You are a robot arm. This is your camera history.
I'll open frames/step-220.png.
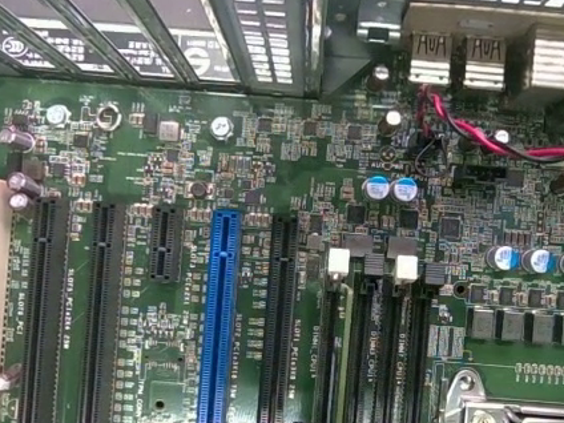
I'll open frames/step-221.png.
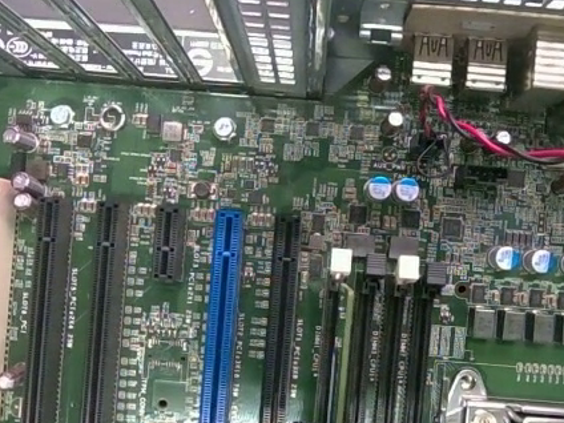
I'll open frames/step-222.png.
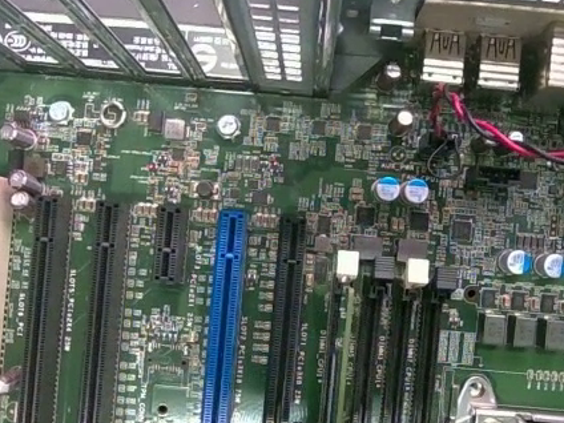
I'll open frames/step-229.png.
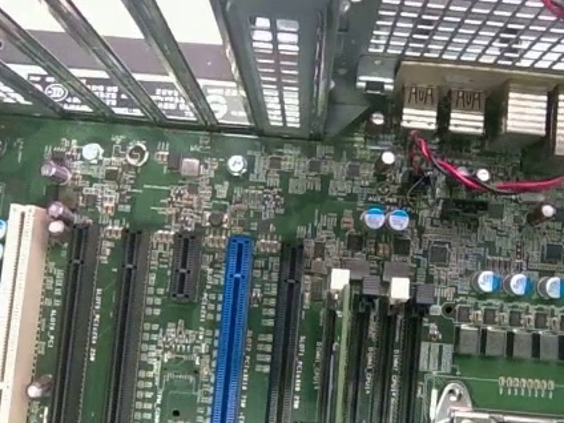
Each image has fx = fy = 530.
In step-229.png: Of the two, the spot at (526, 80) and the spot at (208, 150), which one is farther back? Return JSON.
{"answer": "spot at (208, 150)"}

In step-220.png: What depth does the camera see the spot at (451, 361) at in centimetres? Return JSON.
{"answer_cm": 18.0}

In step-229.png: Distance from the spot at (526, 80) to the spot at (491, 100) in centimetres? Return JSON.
{"answer_cm": 1.7}

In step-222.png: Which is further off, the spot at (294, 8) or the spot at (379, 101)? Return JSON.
{"answer": "spot at (379, 101)"}

